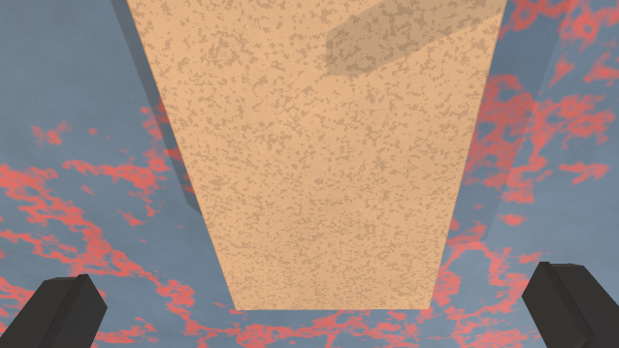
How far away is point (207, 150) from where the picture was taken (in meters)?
0.15

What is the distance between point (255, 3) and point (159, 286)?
0.768 feet

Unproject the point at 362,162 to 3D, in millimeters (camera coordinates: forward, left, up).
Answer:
(151, -20, 4)

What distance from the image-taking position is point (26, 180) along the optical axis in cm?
22.0

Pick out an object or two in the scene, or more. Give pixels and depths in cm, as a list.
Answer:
- box [323,138]: 14.4 cm

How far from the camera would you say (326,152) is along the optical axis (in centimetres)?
14.9

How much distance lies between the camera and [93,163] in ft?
0.69

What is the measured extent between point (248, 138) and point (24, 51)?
0.11 m

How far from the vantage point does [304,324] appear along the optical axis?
0.32 meters

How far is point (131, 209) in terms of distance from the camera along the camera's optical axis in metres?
0.23

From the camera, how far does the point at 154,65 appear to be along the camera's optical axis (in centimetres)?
12.8

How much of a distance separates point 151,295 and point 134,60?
0.19 meters

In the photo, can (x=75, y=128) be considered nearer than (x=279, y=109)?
No

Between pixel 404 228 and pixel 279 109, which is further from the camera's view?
pixel 404 228

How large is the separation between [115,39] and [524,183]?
0.21 meters

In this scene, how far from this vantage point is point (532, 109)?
0.591 feet

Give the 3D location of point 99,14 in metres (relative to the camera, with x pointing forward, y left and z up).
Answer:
(0.158, 0.083, 0.063)

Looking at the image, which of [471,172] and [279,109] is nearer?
[279,109]
